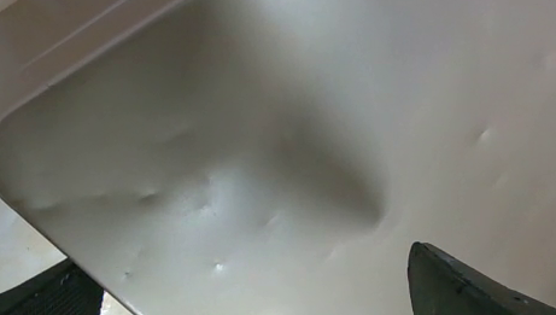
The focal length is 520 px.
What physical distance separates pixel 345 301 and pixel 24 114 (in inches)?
4.16

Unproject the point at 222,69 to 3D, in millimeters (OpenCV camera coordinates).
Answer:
(-12, -18, 111)

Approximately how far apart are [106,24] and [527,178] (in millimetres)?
137

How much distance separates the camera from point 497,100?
148 millimetres

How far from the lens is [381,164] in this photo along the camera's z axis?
0.459ft

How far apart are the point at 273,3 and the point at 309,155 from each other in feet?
0.12

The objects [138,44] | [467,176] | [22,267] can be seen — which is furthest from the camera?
[22,267]

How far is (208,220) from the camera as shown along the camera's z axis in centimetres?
12.6

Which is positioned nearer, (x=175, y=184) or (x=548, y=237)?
(x=175, y=184)

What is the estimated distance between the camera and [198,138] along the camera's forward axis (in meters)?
0.12

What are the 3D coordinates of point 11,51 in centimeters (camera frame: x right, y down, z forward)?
(-6.3, -2.5, 12.1)

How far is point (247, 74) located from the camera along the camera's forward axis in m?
0.11

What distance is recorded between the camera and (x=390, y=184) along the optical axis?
0.14 m

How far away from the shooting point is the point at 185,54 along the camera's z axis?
0.11m

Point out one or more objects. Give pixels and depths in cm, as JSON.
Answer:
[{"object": "box", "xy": [413, 81], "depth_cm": 13.2}]

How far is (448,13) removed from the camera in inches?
5.03

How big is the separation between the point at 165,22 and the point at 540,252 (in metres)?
0.17

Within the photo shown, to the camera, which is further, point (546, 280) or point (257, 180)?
point (546, 280)
